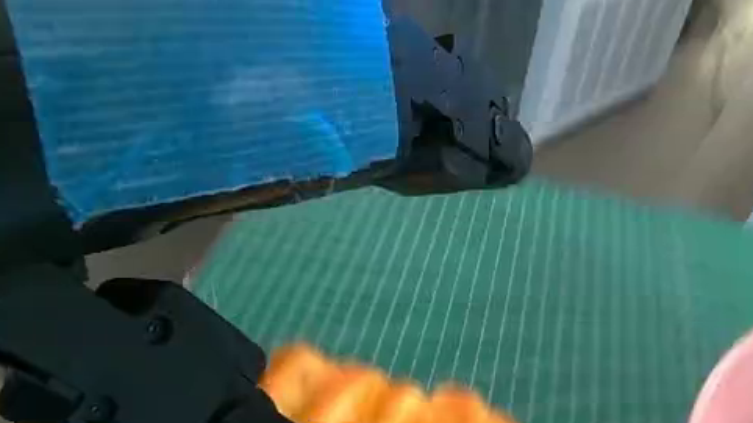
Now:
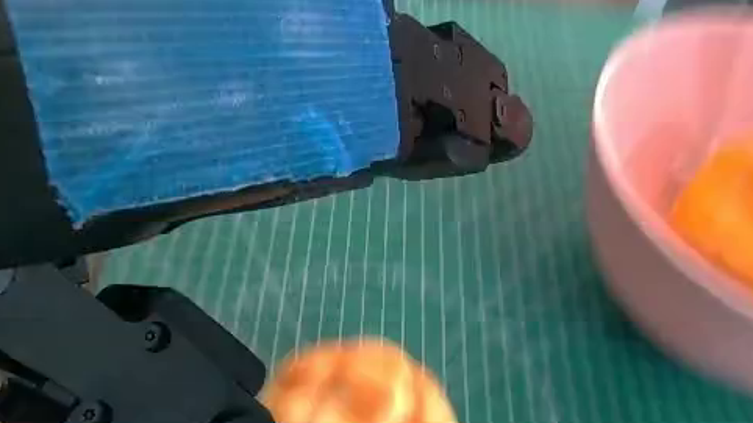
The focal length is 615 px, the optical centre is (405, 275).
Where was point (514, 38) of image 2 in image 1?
[613, 247]
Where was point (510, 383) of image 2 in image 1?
out of view
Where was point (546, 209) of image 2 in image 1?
out of view
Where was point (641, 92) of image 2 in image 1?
out of view
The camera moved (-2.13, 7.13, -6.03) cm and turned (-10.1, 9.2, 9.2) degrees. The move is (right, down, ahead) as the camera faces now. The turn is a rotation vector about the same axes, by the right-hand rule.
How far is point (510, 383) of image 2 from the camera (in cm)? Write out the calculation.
In image 1: out of view, so can't triangulate
Estimated depth ≈ 27.8 cm
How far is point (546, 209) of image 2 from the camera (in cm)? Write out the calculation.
In image 1: out of view, so can't triangulate
Estimated depth ≈ 34.1 cm
